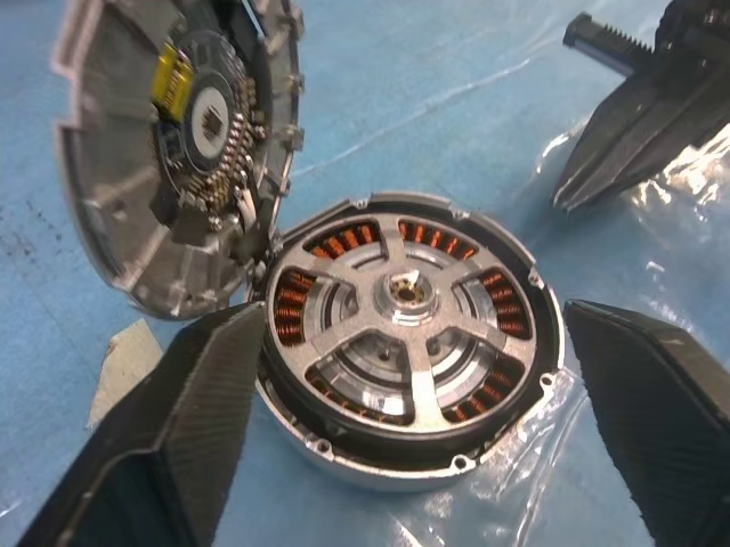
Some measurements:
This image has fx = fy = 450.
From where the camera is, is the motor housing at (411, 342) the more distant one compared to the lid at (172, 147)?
yes
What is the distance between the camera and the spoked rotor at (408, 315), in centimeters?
13.0 cm
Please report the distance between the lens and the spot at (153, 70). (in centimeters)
7.8 cm
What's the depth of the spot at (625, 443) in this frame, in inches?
3.1 in
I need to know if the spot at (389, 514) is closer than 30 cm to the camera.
yes
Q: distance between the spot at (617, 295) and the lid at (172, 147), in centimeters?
16.4 cm
